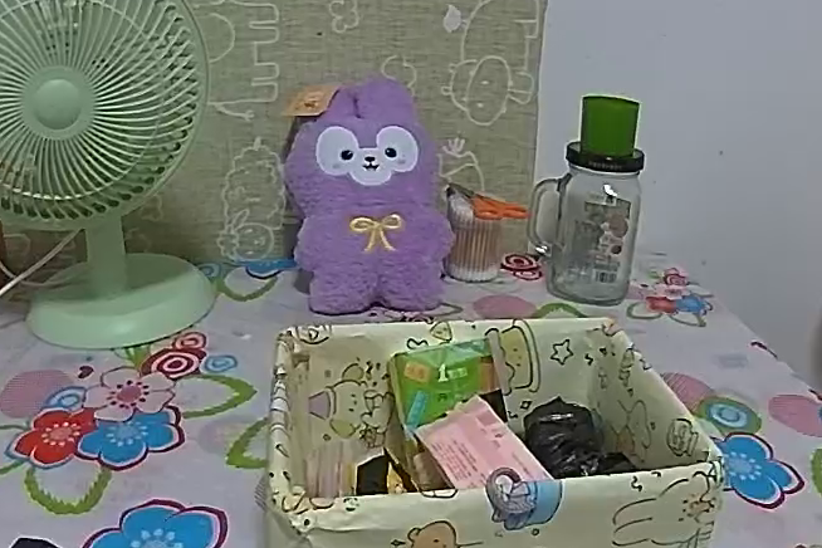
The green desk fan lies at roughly 47.0 cm from the camera.
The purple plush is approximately 12.4 cm in width.
